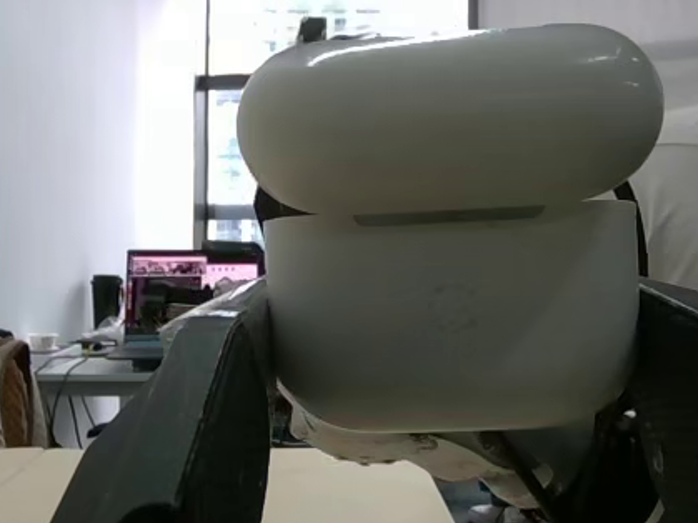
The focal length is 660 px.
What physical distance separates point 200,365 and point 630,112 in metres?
0.058

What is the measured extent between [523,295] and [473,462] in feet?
0.588

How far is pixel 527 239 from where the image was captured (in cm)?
8.6

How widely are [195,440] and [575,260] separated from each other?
0.053m

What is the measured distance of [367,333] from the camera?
89mm

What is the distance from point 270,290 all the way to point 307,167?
0.075ft

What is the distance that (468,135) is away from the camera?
0.076 m

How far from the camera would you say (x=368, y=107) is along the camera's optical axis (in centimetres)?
7.7

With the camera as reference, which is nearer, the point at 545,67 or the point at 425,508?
the point at 545,67

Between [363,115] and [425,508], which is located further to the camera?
[425,508]

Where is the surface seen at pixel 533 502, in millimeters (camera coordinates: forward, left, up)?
(258, -73, -96)

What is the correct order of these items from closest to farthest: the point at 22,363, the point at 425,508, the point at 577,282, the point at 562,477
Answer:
the point at 577,282 < the point at 562,477 < the point at 425,508 < the point at 22,363

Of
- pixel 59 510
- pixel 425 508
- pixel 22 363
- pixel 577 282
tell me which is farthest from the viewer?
pixel 22 363

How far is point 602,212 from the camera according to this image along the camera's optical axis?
86mm

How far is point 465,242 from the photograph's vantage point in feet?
0.283

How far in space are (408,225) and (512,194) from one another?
1.4cm

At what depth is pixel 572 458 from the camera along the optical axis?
0.251 meters

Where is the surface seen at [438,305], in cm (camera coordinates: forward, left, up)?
(8.7, -1.2, -0.6)

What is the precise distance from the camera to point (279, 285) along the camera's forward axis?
0.094 m

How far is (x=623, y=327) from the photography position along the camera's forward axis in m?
0.085

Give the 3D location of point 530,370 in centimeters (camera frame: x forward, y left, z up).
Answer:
(8.5, -2.3, -1.4)

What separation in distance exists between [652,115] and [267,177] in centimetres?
4.8

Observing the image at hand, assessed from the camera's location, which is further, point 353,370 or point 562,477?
point 562,477
